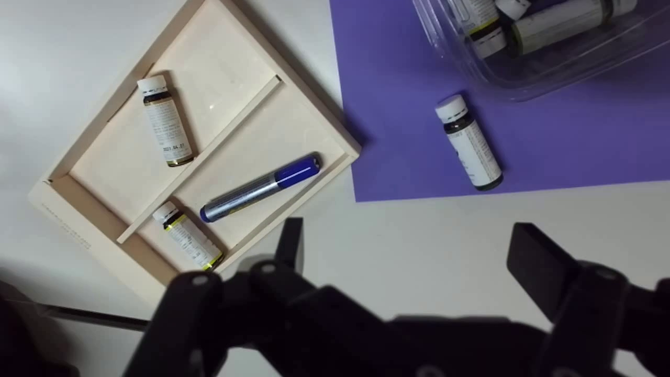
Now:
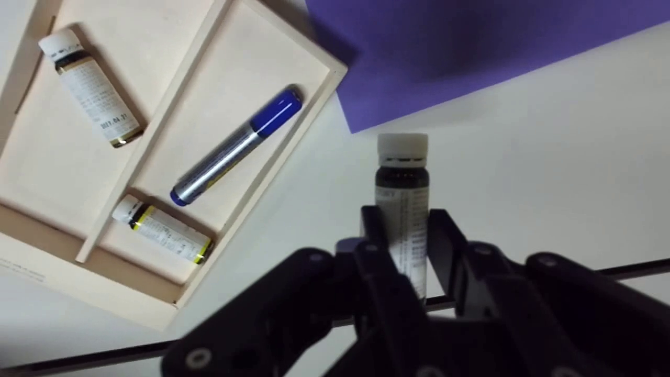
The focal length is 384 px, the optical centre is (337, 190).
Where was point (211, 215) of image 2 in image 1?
[228, 234]
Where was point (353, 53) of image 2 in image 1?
[369, 139]
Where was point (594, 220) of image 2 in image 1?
hidden
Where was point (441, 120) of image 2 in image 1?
[434, 211]
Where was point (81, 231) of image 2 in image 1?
[128, 218]
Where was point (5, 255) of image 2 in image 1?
[68, 222]
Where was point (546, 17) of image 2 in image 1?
[541, 152]
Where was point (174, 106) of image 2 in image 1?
[221, 145]
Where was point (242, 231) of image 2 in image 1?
[249, 254]
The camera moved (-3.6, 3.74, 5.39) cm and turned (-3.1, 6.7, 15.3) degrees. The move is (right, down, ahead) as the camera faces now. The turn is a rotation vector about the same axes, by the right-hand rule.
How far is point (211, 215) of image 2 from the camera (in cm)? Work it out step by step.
Match in image 1: (228, 234)
Lens distortion: small
Without the rotation = (228, 234) rotated by (3.1, -6.7, -15.3) degrees = (193, 249)
Parallax in y = 249 − 215 = 34 px
Pixels from centre = 249 − 190 = 59 px
Depth = (focal length × move down − pixels from centre × move ahead) ÷ parallax = (384 × 3.74 − 59 × 5.39) ÷ 34 = (1436.16 − 318.01) ÷ 34 = 1118.15 ÷ 34 = 32.9 cm
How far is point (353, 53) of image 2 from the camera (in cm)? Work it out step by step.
Match in image 1: (369, 139)
Lens distortion: small
Without the rotation = (369, 139) rotated by (3.1, -6.7, -15.3) degrees = (307, 117)
Parallax in y = 117 − 53 = 64 px
Pixels from centre = 117 − 190 = -73 px
Depth = (focal length × move down − pixels from centre × move ahead) ÷ parallax = (384 × 3.74 − (-73) × 5.39) ÷ 64 = (1436.16 − (-393.47)) ÷ 64 = 1829.63 ÷ 64 = 28.6 cm
